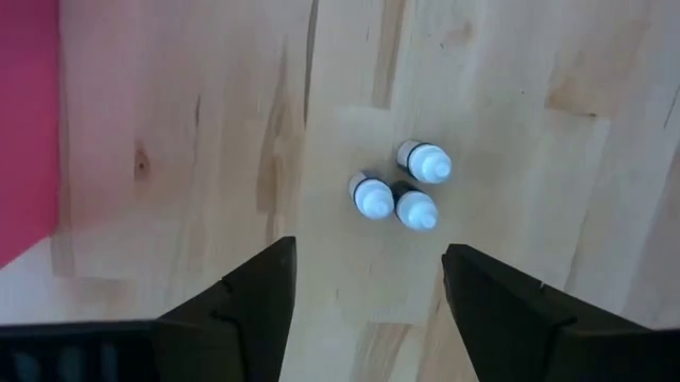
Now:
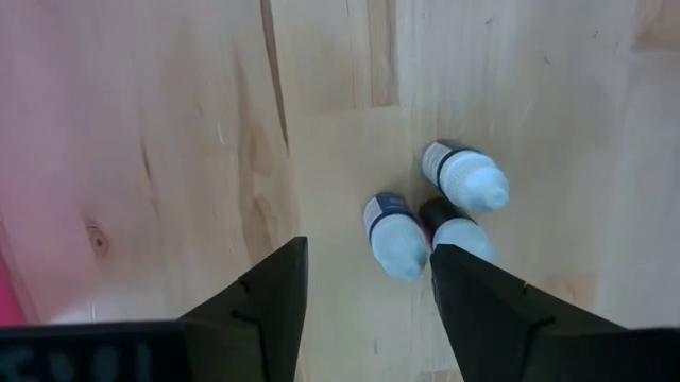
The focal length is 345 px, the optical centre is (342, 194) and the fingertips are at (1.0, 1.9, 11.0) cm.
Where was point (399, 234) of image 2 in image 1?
[375, 193]
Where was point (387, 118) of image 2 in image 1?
[379, 117]
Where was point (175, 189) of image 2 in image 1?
[214, 137]
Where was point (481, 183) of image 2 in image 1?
[433, 161]
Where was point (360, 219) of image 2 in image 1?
[347, 184]
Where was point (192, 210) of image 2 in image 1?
[223, 156]
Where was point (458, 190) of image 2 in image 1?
[418, 167]
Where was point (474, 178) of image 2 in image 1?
[429, 159]
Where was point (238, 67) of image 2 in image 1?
[283, 62]
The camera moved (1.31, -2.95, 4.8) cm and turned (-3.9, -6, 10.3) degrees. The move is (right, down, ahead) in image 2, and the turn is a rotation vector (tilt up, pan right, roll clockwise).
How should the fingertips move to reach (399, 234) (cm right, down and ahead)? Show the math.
Same point in image 1: (375, 193)
Lens distortion: small
Without the rotation = (375, 193) rotated by (3.9, 6, -10.3) degrees = (409, 160)
Disparity in y = 160 - 234 = -74 px
Pixels from centre = 160 - 194 = -34 px
Depth = (focal length * move down - pixels from centre * move ahead) / disparity = (345 * (-2.95) - (-34) * 4.8) / (-74) = (-1017.75 - (-163.2)) / (-74) = -854.55 / (-74) = 11.5 cm
Right of the camera = (x - centre x) * depth / focal length = (399 - 342) * 11.5 / 345 = 1.9 cm
Down from the camera = (y - centre y) * depth / focal length = (234 - 194) * 11.5 / 345 = 1.3 cm
From the fingertips = (right, down, depth) - fingertips = (1.9, 1.3, 11.5) - (1.0, 1.9, 11.0) = (0.9, -0.6, 0.5) cm
Between the fingers? maybe
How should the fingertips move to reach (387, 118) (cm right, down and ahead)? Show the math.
Same point in image 1: (379, 117)
Lens distortion: small
Without the rotation = (379, 117) rotated by (3.9, 6, -10.3) degrees = (400, 82)
Disparity in y = 82 - 118 = -36 px
Pixels from centre = 82 - 194 = -112 px
Depth = (focal length * move down - pixels from centre * move ahead) / disparity = (345 * (-2.95) - (-112) * 4.8) / (-36) = (-1017.75 - (-537.6)) / (-36) = -480.15 / (-36) = 13.3 cm
Right of the camera = (x - centre x) * depth / focal length = (387 - 342) * 13.3 / 345 = 1.7 cm
Down from the camera = (y - centre y) * depth / focal length = (118 - 194) * 13.3 / 345 = -2.9 cm
From the fingertips = (right, down, depth) - fingertips = (1.7, -2.9, 13.3) - (1.0, 1.9, 11.0) = (0.7, -4.8, 2.3) cm
Between the fingers? no
